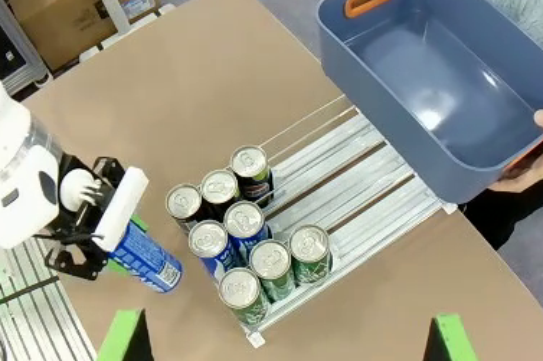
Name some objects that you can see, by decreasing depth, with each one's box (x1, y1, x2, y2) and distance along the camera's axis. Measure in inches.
metal slatted rack: [242, 96, 455, 348], 32.9 in
black soda can: [166, 184, 205, 233], 27.7 in
green soda can: [290, 224, 333, 285], 25.3 in
green soda can: [249, 240, 295, 302], 25.1 in
green soda can: [219, 268, 269, 326], 24.6 in

